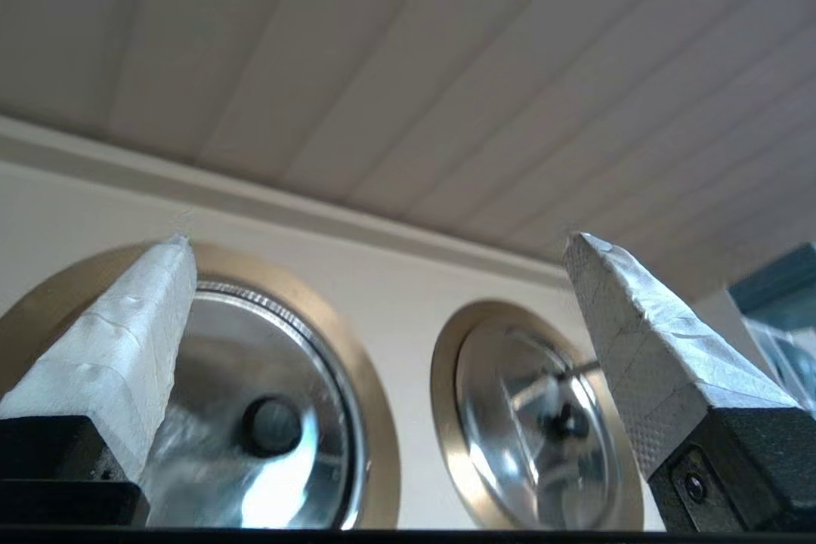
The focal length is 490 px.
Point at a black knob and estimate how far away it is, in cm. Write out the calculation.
Position in the image: (273, 418)
Opposite edges: (242, 427), (301, 427)
Span in the image = 301 - 242 = 59 px
Real span ~ 4.0 cm
Depth = focal length * real span / span in the image = 490 * 4.0 / 59 = 33.2 cm
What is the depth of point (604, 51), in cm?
37.8
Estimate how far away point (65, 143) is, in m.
0.362
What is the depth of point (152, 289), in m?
0.103
